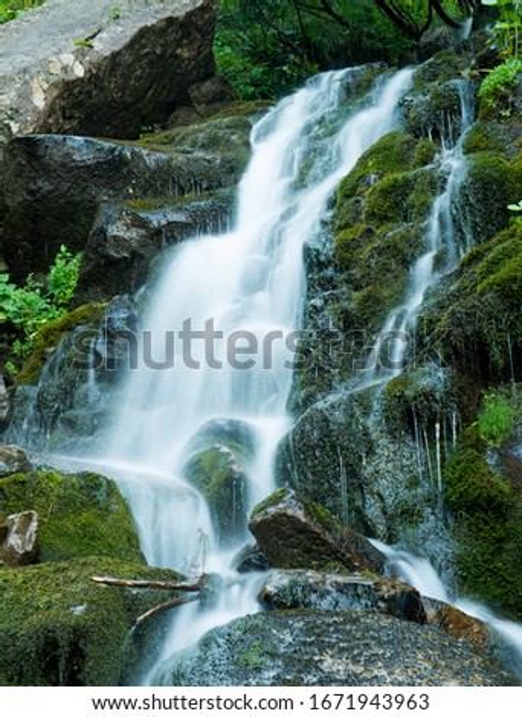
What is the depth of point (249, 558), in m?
4.98
